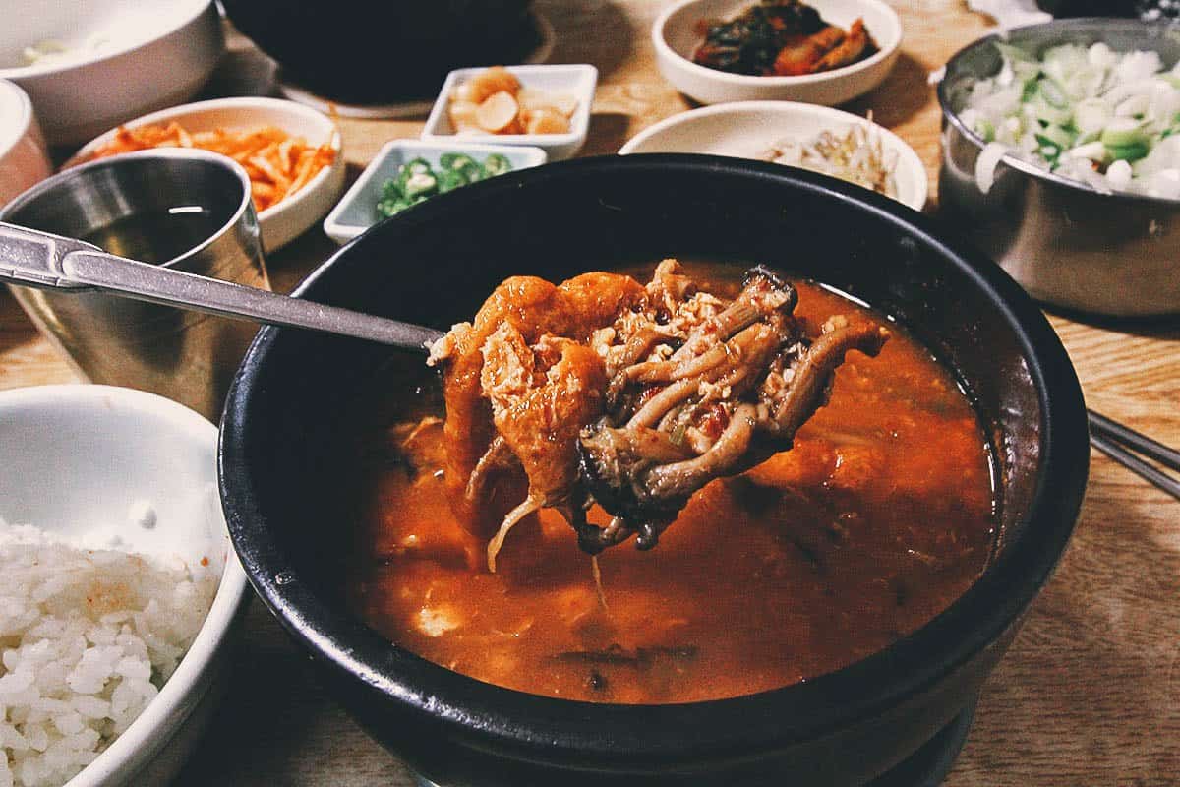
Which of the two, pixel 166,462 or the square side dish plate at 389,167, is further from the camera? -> The square side dish plate at 389,167, it's more distant.
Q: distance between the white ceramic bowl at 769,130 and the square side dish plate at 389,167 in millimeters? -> Somewhere around 139 millimeters.
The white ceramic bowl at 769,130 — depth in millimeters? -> Somewhere near 476 millimeters.
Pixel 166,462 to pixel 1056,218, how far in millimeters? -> approx 251 millimeters
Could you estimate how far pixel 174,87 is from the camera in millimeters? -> Looks like 508 millimeters.
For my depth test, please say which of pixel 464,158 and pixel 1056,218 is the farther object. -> Pixel 464,158 is the more distant one.
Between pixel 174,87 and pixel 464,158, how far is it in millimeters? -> Around 138 millimeters.
